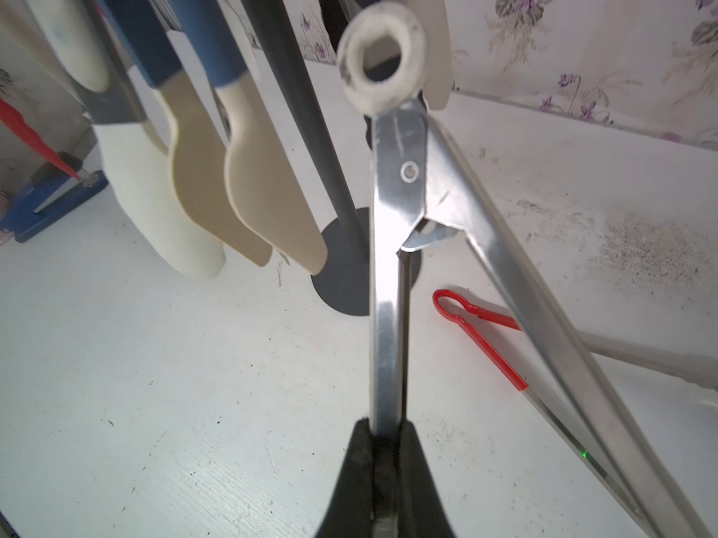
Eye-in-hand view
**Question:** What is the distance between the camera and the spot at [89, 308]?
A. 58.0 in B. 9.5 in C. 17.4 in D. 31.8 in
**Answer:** C

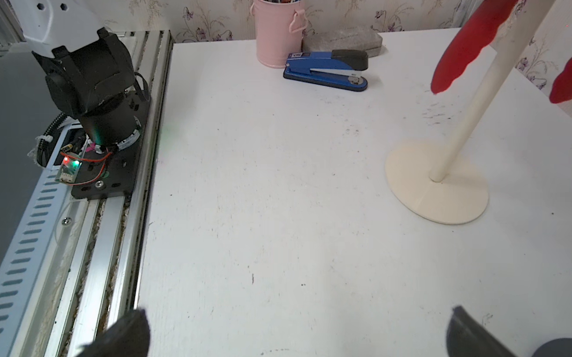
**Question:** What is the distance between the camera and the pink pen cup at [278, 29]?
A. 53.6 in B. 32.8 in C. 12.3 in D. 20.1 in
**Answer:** D

